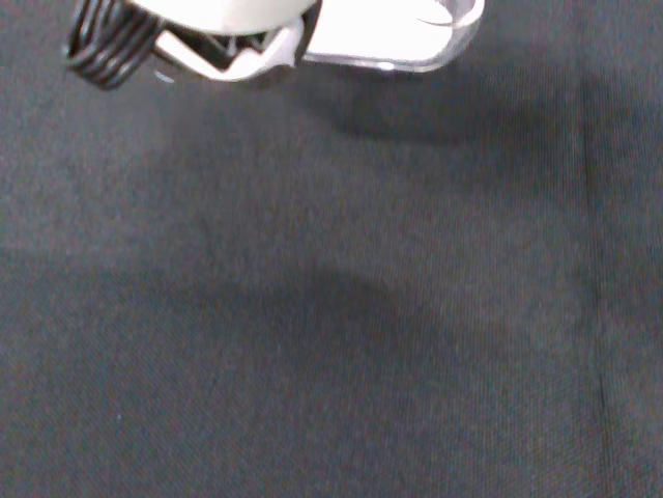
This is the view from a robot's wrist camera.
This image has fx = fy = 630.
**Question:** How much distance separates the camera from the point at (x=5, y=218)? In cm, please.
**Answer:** 15.3

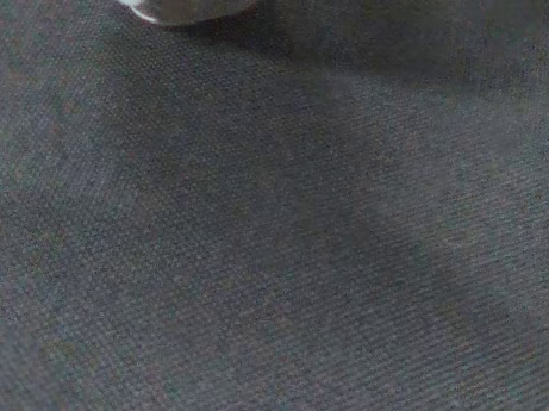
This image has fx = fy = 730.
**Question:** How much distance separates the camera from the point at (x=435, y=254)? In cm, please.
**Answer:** 10.6

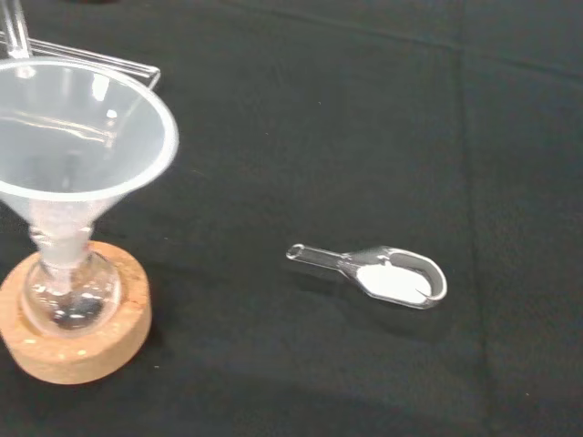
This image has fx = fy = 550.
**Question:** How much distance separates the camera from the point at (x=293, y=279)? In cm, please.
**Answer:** 37.1

